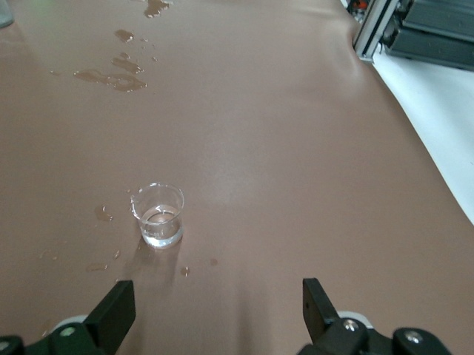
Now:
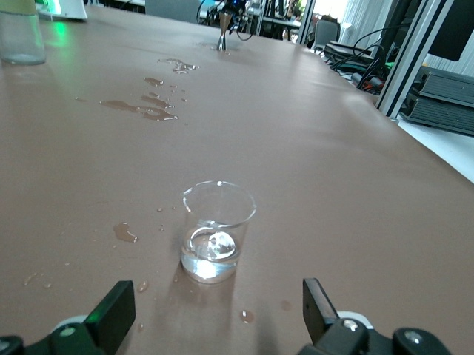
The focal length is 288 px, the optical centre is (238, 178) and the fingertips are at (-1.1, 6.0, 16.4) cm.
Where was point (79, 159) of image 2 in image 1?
[61, 147]
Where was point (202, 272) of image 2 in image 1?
[155, 243]
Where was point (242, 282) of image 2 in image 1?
[186, 246]
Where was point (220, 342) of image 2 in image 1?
[166, 291]
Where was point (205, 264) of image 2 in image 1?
[155, 241]
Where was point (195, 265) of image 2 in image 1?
[150, 239]
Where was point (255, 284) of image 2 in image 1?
[195, 247]
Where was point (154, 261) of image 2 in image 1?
[124, 235]
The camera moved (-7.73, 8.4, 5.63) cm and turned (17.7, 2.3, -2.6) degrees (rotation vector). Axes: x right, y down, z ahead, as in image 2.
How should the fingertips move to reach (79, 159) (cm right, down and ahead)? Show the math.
Match in image 1: (61, 147)
Lens distortion: small
With the camera's turn undone = (61, 147) rotated by (-17.7, -2.3, 2.6) degrees = (42, 229)
Shift in y = 229 - 159 = 70 px
Pixels from centre = 229 - 178 = 51 px
Depth = (focal length * move down - pixels from centre * move ahead) / shift = (288 * 8.4 - 51 * 5.63) / 70 = (2419.2 - 287.13) / 70 = 2132.07 / 70 = 30.5 cm
Right of the camera ~ -17.1 cm
Down from the camera ~ -2.1 cm
Offset = (right, down, depth) - fingertips = (-17.1, -2.1, 30.5) - (-1.1, 6.0, 16.4) = (-16.0, -8.1, 14.1) cm
Is that point where the fingertips would close? no
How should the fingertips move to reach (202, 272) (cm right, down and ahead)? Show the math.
Match in image 1: (155, 243)
Lens distortion: small
With the camera's turn undone = (155, 243) rotated by (-17.7, -2.3, 2.6) degrees = (125, 344)
Shift in x = 125 - 202 = -77 px
Pixels from centre = 125 - 238 = -113 px
Depth = (focal length * move right - pixels from centre * move ahead) / shift = (288 * (-7.73) - (-113) * 5.63) / (-77) = (-2226.24 - (-636.19)) / (-77) = -1590.05 / (-77) = 20.6 cm
Right of the camera = (x - centre x) * depth / focal length = (202 - 238) * 20.6 / 288 = -2.6 cm
Down from the camera = (y - centre y) * depth / focal length = (272 - 178) * 20.6 / 288 = 6.7 cm
Offset = (right, down, depth) - fingertips = (-2.6, 6.7, 20.6) - (-1.1, 6.0, 16.4) = (-1.5, 0.7, 4.2) cm
Is that point where the fingertips would close? no
